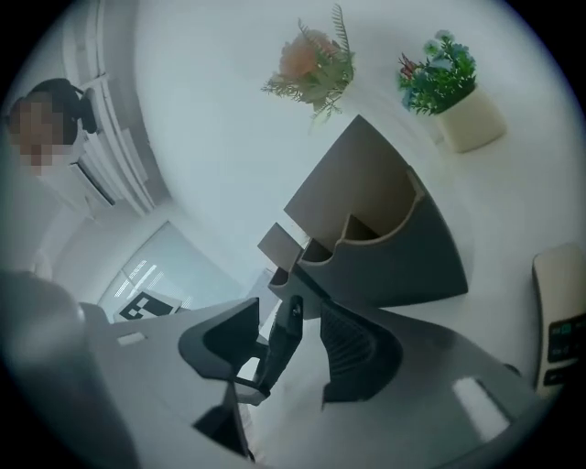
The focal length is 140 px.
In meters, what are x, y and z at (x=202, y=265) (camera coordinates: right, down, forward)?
(-1.336, 0.490, 1.833)

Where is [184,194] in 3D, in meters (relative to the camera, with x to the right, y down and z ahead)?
(-1.243, -0.435, 1.334)

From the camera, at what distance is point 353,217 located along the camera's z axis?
0.146m

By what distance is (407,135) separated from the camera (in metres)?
0.134

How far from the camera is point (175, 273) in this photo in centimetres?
161.6

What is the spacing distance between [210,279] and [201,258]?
341 mm

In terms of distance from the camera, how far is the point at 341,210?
152mm

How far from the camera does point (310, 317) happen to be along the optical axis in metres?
0.223

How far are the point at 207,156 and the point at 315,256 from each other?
85.5 centimetres

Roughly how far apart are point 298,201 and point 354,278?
117 millimetres

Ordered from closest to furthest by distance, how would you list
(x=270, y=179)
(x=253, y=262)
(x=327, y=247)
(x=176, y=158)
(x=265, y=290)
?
(x=327, y=247), (x=270, y=179), (x=176, y=158), (x=265, y=290), (x=253, y=262)

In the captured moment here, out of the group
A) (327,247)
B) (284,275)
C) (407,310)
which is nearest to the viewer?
(407,310)

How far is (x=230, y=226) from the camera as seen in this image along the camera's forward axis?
1213 millimetres

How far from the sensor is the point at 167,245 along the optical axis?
5.515 feet

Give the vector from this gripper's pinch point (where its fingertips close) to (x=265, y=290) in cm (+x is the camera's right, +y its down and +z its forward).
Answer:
(-30.4, 61.4, 138.9)

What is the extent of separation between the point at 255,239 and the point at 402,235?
1112 mm

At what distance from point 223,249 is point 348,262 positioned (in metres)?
2.217

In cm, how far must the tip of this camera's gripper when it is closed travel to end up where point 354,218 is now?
10.9

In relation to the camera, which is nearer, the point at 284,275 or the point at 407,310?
the point at 407,310

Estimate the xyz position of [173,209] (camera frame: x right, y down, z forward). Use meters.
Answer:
(-1.974, -0.383, 1.874)

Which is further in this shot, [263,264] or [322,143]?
[263,264]

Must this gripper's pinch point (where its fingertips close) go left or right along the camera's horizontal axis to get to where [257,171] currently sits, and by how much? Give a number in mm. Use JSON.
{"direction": "left", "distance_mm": 147}

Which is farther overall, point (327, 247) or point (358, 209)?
point (327, 247)

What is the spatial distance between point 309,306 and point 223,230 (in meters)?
1.418

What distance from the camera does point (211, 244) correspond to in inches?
77.67

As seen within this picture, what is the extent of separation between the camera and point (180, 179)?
1103 mm

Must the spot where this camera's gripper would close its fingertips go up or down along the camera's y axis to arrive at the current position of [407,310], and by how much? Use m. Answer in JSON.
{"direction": "down", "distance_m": 0.027}
